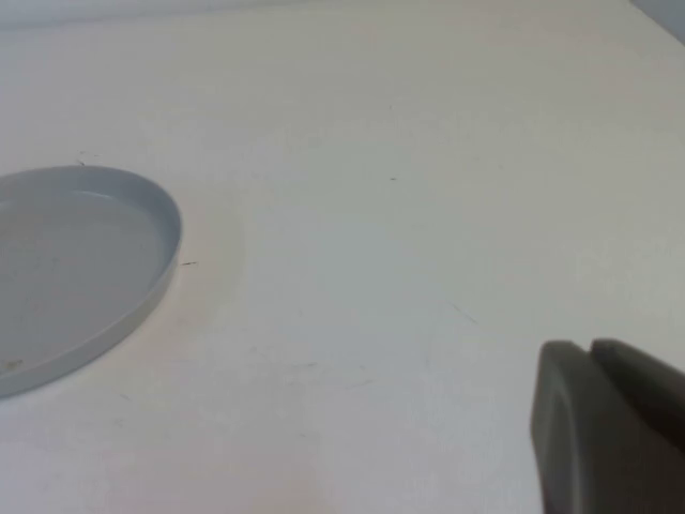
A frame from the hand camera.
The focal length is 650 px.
Input: What's the camera's distance to the surface at 595,337?
[A] 5.7 inches
[B] 58.3 inches
[C] 26.8 inches
[D] 12.3 inches
Output: D
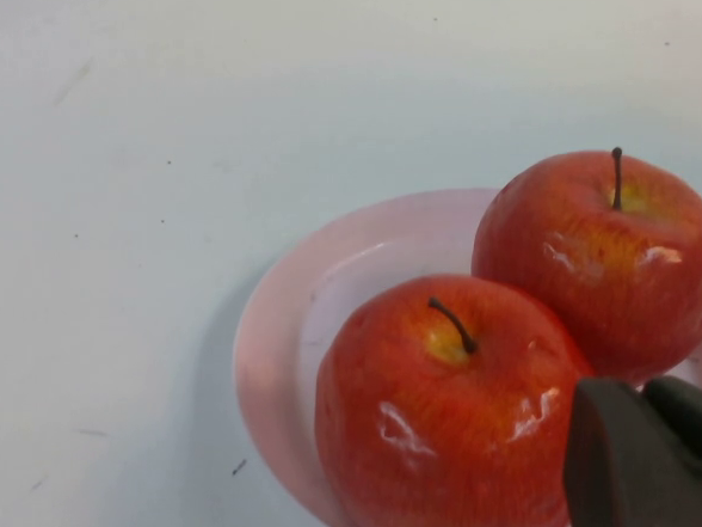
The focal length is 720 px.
Input: What's the camera's distance to the surface at 229,503?
[A] 9.3 inches
[B] 39.9 inches
[C] 19.3 inches
Output: A
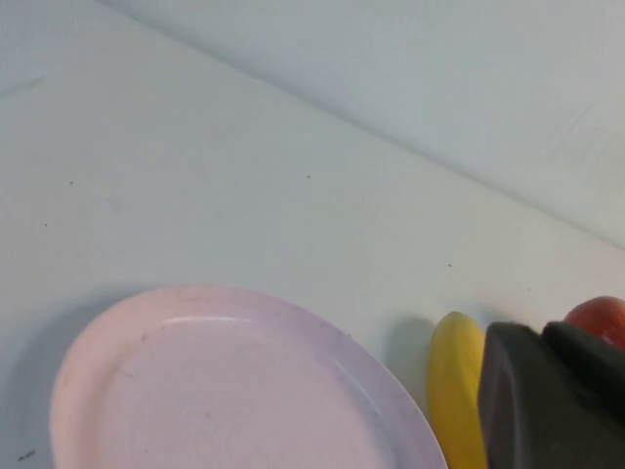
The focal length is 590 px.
Input: What's the camera's distance to the surface at 339,416?
[A] 12.3 inches
[B] 24.6 inches
Output: A
